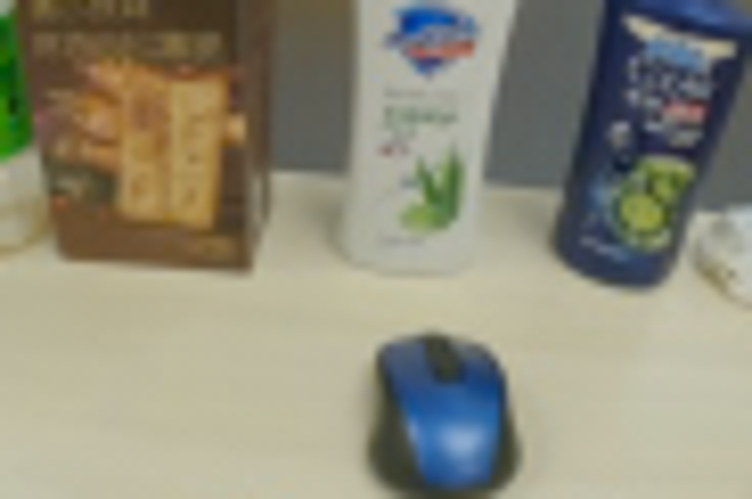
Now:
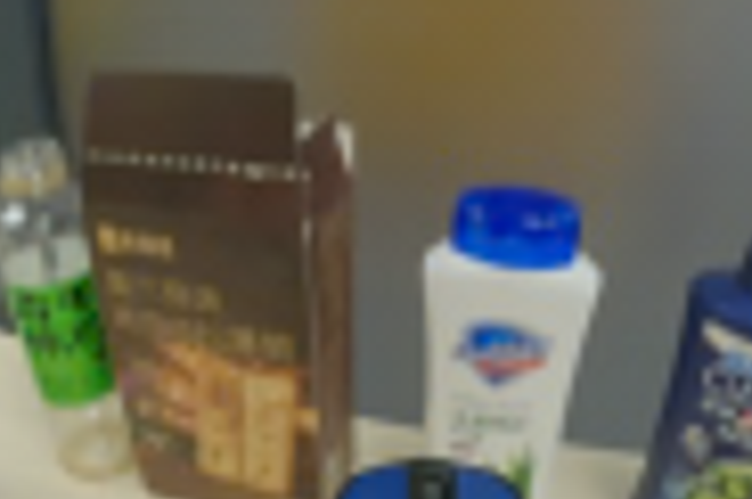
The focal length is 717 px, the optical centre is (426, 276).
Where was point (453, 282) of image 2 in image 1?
out of view
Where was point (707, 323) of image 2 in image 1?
[626, 14]
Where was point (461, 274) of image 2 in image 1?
out of view
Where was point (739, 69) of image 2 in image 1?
out of view
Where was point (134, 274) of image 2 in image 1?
out of view
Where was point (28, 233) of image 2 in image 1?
out of view
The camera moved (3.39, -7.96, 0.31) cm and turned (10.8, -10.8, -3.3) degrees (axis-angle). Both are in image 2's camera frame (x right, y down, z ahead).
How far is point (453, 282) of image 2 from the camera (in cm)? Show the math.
Match in image 1: out of view, so can't triangulate
Depth by eye ~ 31.1 cm
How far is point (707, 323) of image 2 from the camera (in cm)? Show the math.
Match in image 1: (626, 14)
Lens distortion: too large to triangulate
Depth by eye ~ 31.2 cm
